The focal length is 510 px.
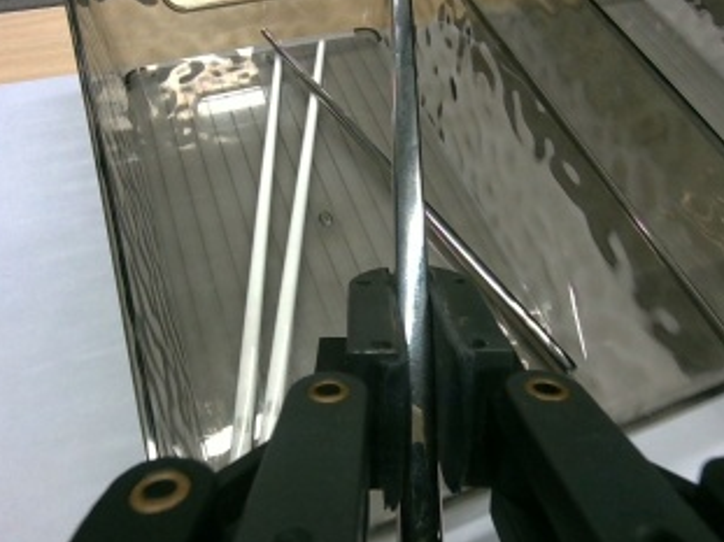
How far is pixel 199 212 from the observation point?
23.5 centimetres

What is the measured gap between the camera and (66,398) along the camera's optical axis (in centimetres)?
19.0

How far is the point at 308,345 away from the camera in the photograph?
8.12 inches

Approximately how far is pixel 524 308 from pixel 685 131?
0.301 feet

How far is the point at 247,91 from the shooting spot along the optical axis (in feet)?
0.91

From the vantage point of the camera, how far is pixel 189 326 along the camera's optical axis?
0.676ft

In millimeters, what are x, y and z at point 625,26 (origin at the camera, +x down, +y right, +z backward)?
(-165, 177, -338)

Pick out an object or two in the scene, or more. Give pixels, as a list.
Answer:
- metal chopstick (403, 170)

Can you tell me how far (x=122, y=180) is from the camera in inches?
7.04

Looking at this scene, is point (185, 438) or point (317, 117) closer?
point (185, 438)

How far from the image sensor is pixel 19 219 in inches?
8.97

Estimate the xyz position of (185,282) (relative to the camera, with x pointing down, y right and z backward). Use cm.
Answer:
(0.5, -7.5, -21.6)

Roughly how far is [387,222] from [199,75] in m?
0.14

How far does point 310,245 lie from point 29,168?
0.467 feet

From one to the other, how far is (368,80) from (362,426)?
0.849 feet

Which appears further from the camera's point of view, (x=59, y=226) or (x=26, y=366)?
(x=59, y=226)

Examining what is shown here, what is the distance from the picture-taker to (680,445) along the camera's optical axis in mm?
200

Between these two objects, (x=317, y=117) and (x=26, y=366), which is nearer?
(x=26, y=366)
